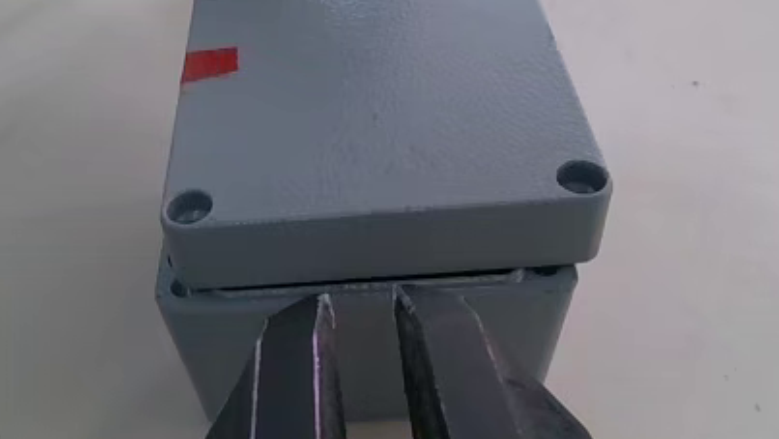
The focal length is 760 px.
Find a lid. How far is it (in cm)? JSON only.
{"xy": [375, 113], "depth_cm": 12.0}
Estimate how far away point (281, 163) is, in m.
0.114
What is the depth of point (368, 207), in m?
0.105
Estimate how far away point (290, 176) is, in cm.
11.2
